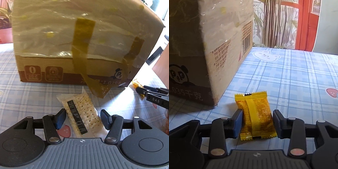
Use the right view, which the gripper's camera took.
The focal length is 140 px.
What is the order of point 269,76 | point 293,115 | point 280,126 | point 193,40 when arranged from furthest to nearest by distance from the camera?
point 269,76, point 293,115, point 193,40, point 280,126

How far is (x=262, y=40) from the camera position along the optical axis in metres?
0.561

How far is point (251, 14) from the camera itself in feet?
0.881

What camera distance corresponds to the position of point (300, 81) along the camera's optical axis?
0.240 metres

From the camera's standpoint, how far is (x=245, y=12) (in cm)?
22.8

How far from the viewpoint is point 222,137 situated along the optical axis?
0.071 m

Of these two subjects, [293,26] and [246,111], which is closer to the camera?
[246,111]

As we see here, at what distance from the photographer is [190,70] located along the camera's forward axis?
15.6cm

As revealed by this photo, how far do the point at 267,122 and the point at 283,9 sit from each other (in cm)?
49.1

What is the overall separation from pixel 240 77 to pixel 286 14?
38.4 cm

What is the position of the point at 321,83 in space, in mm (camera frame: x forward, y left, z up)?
(232, -126, 1)

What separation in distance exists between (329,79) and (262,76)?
0.449ft

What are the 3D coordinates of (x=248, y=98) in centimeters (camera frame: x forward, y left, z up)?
(14.4, 0.6, -1.5)

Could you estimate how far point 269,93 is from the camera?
215 mm

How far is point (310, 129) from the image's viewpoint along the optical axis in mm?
84

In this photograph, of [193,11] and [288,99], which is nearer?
[193,11]

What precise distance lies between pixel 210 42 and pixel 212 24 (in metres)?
0.020

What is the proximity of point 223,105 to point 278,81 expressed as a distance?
0.106m

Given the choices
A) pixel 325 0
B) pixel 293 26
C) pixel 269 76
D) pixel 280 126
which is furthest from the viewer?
pixel 325 0

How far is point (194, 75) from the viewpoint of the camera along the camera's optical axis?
159 mm

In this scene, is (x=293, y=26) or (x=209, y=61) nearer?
(x=209, y=61)

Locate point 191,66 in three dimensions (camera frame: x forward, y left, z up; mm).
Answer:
(150, 75, 21)

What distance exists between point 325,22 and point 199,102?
60.87 inches
